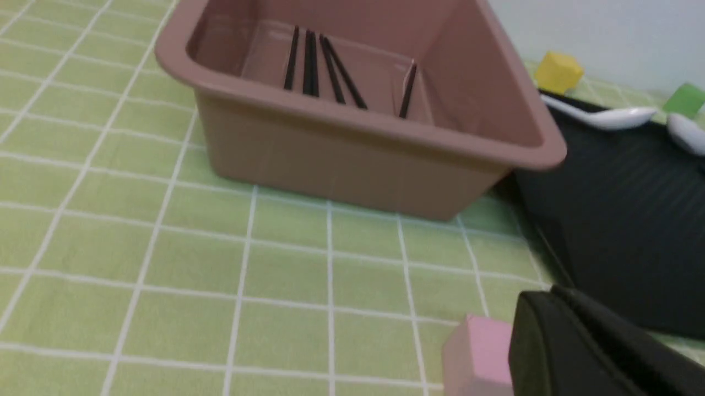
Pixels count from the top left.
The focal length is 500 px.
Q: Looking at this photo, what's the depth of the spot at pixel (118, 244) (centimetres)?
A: around 25.2 cm
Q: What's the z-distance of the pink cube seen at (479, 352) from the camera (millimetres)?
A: around 224 mm
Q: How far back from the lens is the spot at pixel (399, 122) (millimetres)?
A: around 251 mm
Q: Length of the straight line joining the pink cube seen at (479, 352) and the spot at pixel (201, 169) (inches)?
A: around 7.6 in
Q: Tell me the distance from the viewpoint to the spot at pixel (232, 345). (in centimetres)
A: around 23.0 cm
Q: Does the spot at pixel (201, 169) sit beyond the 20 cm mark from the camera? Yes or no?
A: yes
